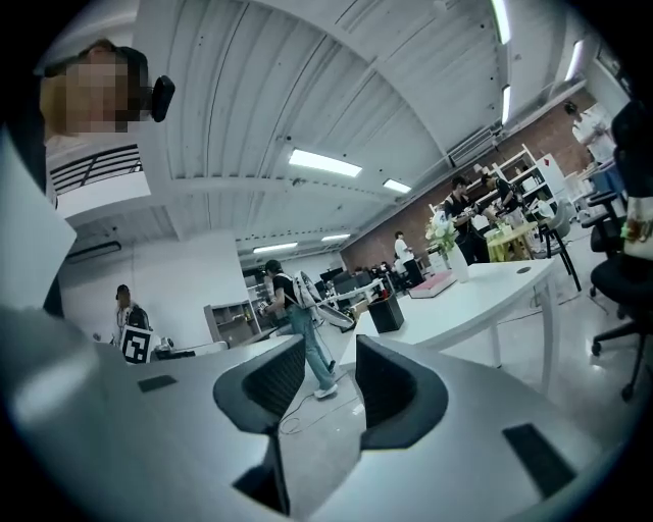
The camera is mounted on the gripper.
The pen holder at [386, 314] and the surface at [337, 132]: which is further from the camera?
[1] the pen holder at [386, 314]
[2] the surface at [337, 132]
2
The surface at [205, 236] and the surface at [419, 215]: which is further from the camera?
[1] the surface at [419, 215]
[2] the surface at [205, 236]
1
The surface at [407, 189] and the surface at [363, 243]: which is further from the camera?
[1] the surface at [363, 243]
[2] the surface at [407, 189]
1
